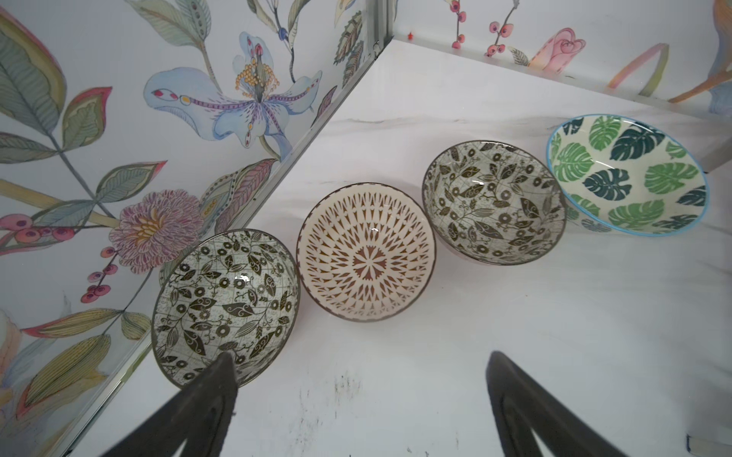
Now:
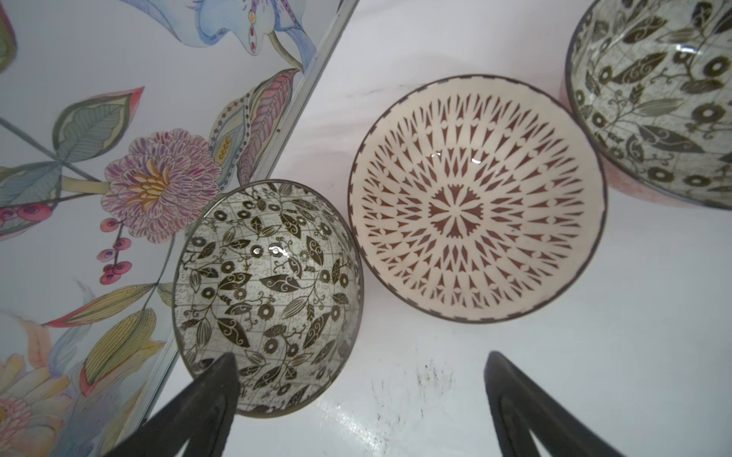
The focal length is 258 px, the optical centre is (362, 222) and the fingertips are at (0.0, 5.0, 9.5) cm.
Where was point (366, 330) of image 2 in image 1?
[292, 349]
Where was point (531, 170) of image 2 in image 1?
[410, 239]
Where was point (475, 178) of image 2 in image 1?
[383, 242]
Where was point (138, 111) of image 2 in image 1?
[158, 175]
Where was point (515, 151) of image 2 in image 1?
[403, 228]
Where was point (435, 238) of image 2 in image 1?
[355, 279]
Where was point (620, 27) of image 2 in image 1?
[457, 169]
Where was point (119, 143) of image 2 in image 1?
[138, 194]
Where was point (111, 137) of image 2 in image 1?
[134, 189]
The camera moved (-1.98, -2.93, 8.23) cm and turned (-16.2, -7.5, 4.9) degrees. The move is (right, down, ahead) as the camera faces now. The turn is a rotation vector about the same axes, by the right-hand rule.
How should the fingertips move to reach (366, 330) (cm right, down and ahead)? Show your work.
Match in image 1: (292, 349)
Lens distortion: small
Without the rotation = (292, 349) rotated by (16.2, 7.5, -4.9) degrees = (339, 269)
Parallax in y = 269 - 330 = -61 px
Pixels from centre = 269 - 222 = 47 px
Depth = (focal length × move down - pixels from centre × move ahead) / parallax = (258 × (-2.93) - 47 × 8.23) / (-61) = (-755.94 - 386.81) / (-61) = -1142.75 / (-61) = 18.7 cm
Right of the camera ≈ 0.3 cm
Down from the camera ≈ 7.4 cm
Offset = (right, down, depth) - fingertips = (0.3, 7.4, 18.7) - (0.0, 5.0, 9.5) = (0.3, 2.4, 9.2) cm
Between the fingers? no
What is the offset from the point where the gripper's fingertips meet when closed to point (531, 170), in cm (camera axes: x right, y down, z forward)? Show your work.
Match in image 1: (410, 239)
Lens distortion: small
Without the rotation = (410, 239) rotated by (16.2, 7.5, -4.9) degrees = (446, 158)
Parallax in x = 446 - 531 = -85 px
Pixels from centre = 446 - 362 = 84 px
Depth = (focal length × move right - pixels from centre × move ahead) / parallax = (258 × (-1.98) - 84 × 8.23) / (-85) = (-510.84 - 691.32) / (-85) = -1202.16 / (-85) = 14.1 cm
Right of the camera ≈ 9.3 cm
Down from the camera ≈ -2.7 cm
Offset = (right, down, depth) - fingertips = (9.3, -2.7, 14.1) - (0.0, 5.0, 9.5) = (9.3, -7.7, 4.6) cm
Between the fingers? no
